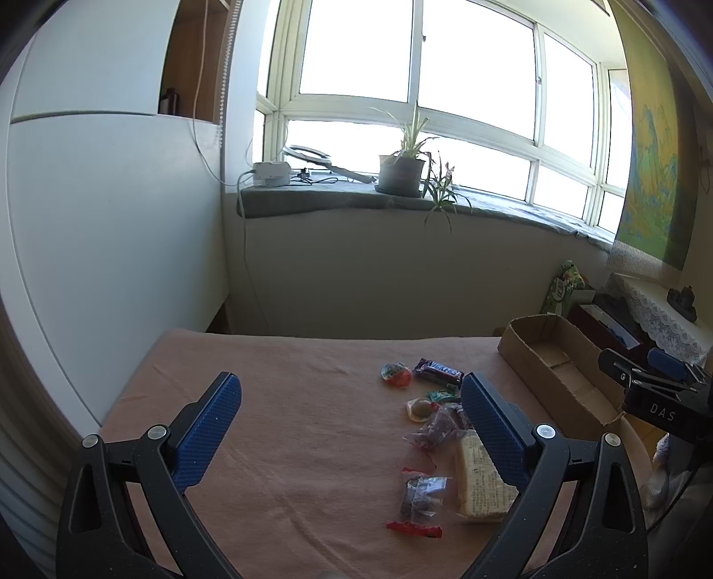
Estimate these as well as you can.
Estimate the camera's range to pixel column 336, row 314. 86 cm.
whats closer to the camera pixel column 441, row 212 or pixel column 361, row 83 Pixel column 441, row 212 is closer to the camera.
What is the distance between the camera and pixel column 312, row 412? Roughly 32 cm from the viewpoint.
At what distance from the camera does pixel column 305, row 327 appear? Close to 87 cm.
